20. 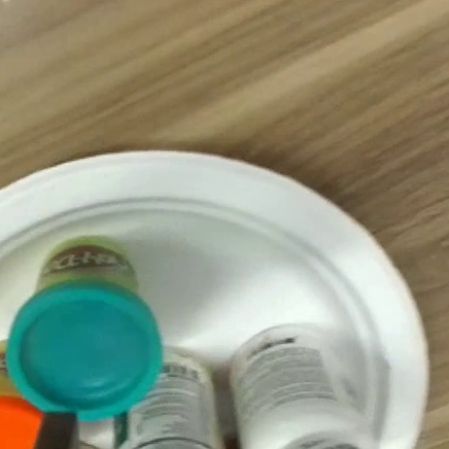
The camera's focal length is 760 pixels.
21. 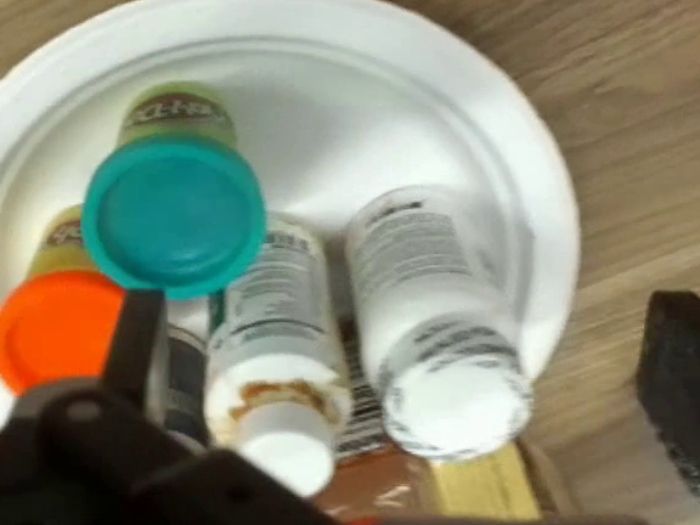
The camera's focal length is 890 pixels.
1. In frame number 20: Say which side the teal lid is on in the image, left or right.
left
